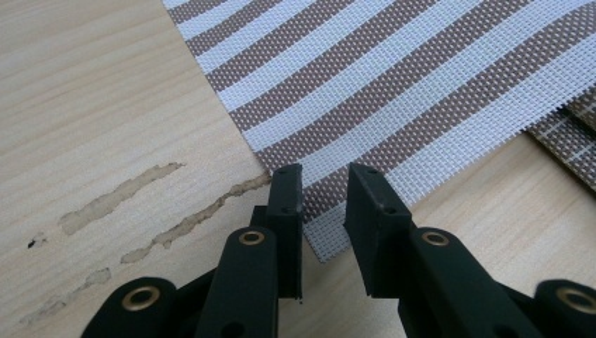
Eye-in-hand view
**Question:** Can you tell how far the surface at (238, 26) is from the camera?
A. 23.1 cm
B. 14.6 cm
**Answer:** B

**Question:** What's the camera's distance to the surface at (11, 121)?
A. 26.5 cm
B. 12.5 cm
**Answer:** B

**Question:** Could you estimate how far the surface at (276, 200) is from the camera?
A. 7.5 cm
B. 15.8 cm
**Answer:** A

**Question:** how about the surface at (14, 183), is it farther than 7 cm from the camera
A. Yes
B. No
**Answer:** A

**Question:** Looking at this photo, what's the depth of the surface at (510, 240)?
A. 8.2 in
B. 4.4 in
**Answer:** B

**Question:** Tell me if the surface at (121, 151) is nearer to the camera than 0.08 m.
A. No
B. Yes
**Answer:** A

